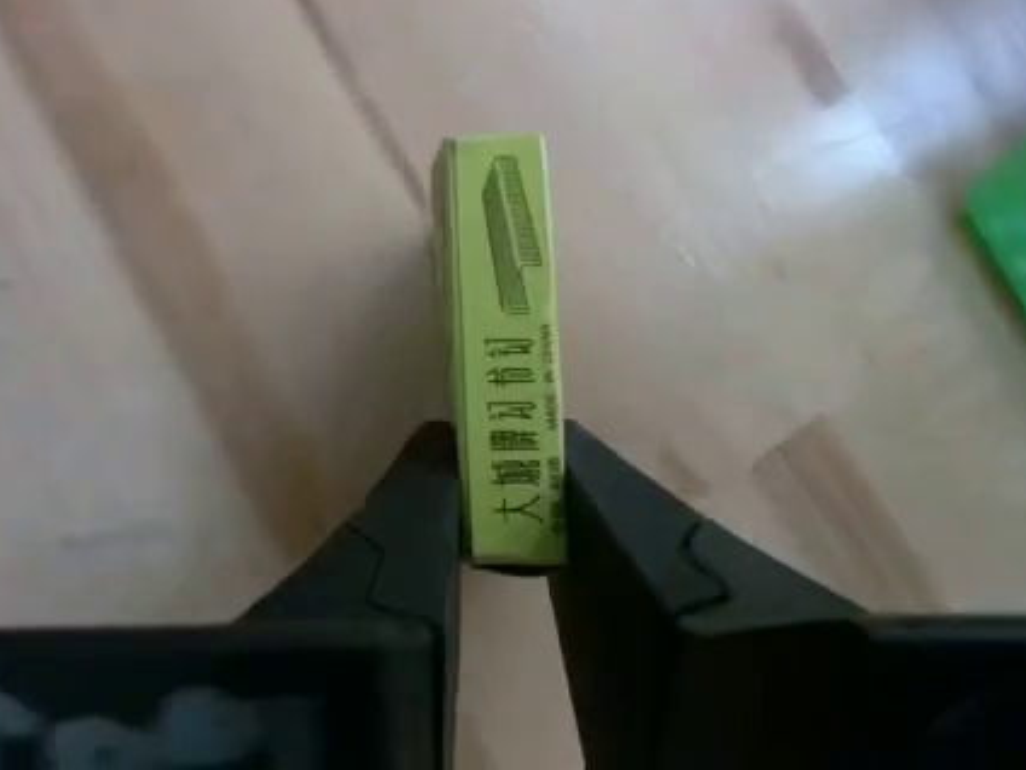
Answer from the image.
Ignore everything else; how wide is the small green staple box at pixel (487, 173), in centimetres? 1.2 cm
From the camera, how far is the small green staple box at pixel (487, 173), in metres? 0.093 m
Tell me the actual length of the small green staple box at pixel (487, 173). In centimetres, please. 4.9 cm
